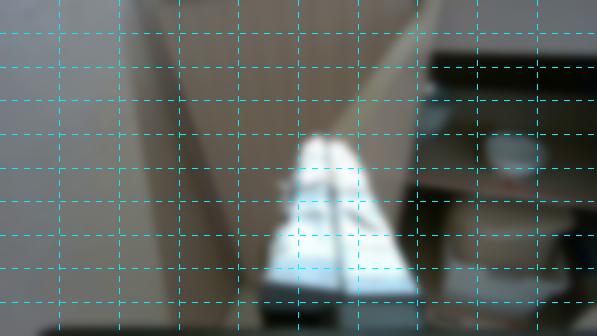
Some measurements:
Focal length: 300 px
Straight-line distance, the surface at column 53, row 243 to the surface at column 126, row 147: 17 centimetres.
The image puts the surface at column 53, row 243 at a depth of 43 centimetres.
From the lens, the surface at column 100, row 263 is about 50 centimetres away.
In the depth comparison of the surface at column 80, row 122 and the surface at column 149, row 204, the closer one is the surface at column 80, row 122.
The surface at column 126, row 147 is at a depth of 51 centimetres.
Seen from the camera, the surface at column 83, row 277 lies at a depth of 48 centimetres.
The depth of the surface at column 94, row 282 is 50 centimetres.
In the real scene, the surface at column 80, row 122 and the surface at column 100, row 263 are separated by 24 centimetres, point to point.
